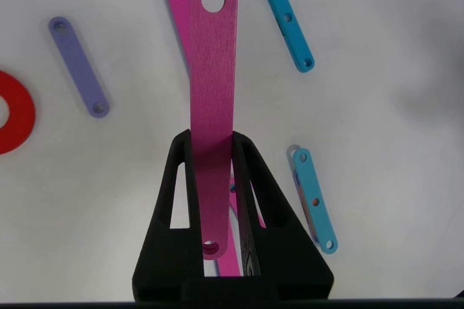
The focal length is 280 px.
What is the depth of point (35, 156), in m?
0.227
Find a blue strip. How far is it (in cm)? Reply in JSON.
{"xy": [314, 201], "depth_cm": 29.6}
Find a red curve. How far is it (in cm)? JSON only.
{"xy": [22, 114], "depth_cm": 22.2}
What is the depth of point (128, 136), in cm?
24.8
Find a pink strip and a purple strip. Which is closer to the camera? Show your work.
Pink strip: pixel (212, 86), depth ≈ 11.7 cm
Purple strip: pixel (78, 67), depth ≈ 23.3 cm
Comparison: 11.7 < 23.3
Answer: pink strip
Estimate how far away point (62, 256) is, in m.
0.233
